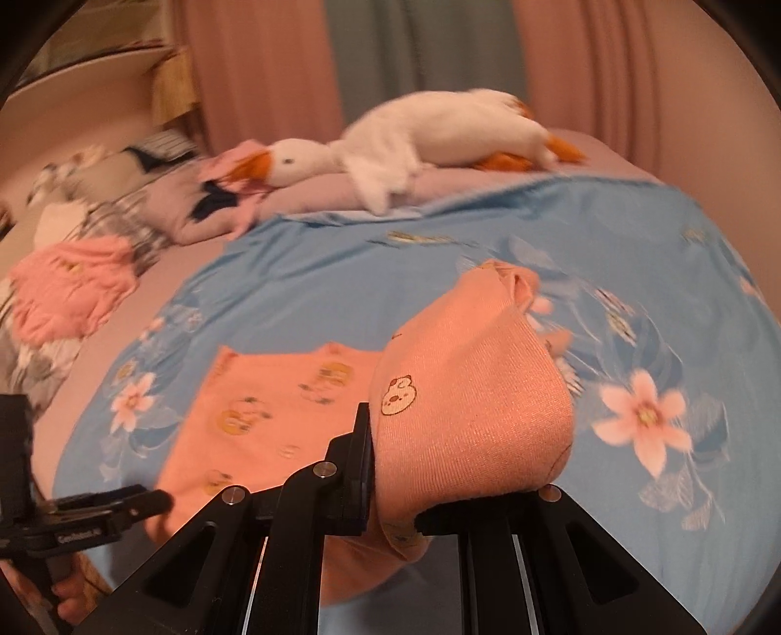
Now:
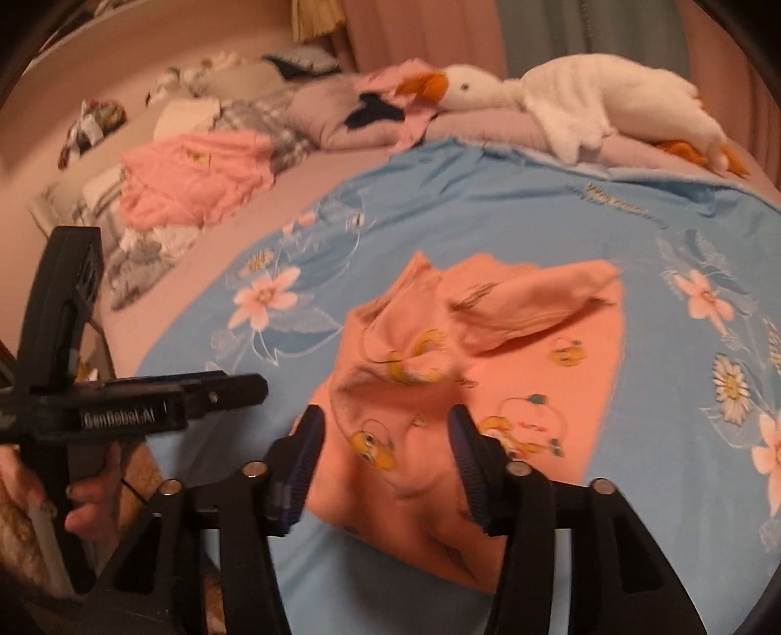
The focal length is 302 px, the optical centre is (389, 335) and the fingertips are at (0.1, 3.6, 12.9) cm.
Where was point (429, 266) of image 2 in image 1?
[236, 355]
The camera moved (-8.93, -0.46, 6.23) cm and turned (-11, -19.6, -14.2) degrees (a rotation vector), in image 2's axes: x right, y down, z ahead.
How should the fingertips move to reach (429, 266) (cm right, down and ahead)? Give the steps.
Same point in image 1: (236, 355)
Lens distortion: too large to triangulate
Estimated depth ≈ 25.7 cm
Right of the camera = (x - centre x) * depth / focal length = (429 - 389) * 25.7 / 302 = 3.4 cm
Down from the camera = (y - centre y) * depth / focal length = (266 - 335) * 25.7 / 302 = -5.9 cm
Offset = (right, down, depth) - fingertips = (3.4, -5.9, 25.7) - (0.1, 3.6, 12.9) = (3.3, -9.5, 12.8) cm
Between the fingers? no
